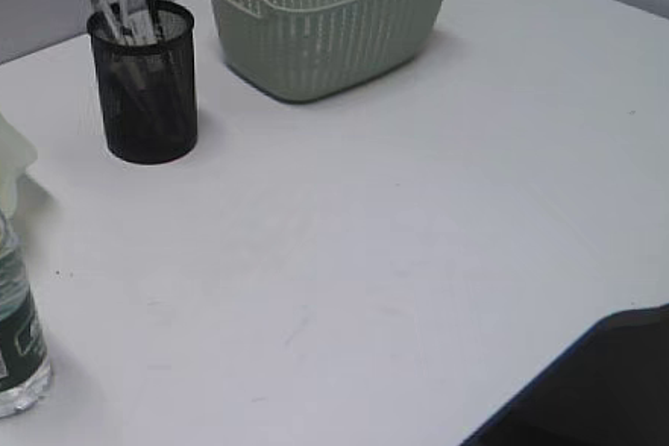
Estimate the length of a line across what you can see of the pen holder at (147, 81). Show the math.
Actual size: about 7.5 cm
Edge pixels: (99, 92), (193, 75)
Size in pixels = sqrt((193 - 99)^2 + (92 - 75)^2) = 96 px
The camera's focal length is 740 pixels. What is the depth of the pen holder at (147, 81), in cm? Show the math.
Distance from the camera = focal length * actual size / size in pixels = 740 * 7.5 / 96 = 57.8 cm
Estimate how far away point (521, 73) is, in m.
0.70
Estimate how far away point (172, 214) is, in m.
0.57
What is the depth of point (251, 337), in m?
0.48
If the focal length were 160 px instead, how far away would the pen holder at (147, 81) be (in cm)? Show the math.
Distance from the camera = focal length * actual size / size in pixels = 160 * 7.5 / 96 = 12.5 cm
